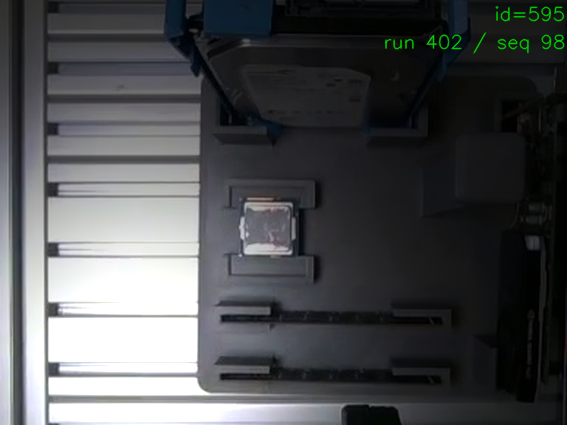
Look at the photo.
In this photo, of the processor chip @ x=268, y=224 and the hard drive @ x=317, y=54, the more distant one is the processor chip.
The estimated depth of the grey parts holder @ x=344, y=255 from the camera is 366 millimeters.
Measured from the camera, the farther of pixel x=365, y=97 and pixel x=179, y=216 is pixel x=179, y=216.
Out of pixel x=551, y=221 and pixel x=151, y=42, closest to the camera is pixel x=551, y=221.
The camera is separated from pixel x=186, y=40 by 236 millimeters.
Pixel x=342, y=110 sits 324 millimeters from the camera.
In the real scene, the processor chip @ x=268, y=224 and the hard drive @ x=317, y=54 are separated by 142 millimeters, point to point.
